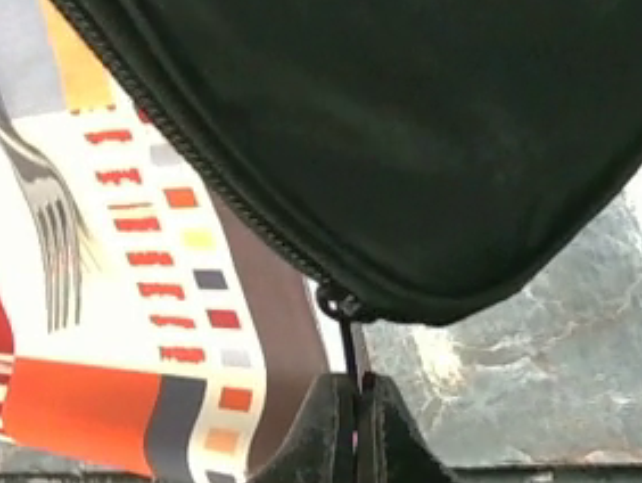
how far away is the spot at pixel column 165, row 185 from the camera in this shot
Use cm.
around 28.3 centimeters

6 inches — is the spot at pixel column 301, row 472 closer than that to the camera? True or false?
true

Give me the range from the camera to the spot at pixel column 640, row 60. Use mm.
around 173 millimeters

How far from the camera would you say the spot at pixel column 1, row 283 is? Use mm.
around 369 millimeters

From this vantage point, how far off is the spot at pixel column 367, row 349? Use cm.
around 26.1 centimeters

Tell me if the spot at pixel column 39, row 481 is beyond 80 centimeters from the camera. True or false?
false

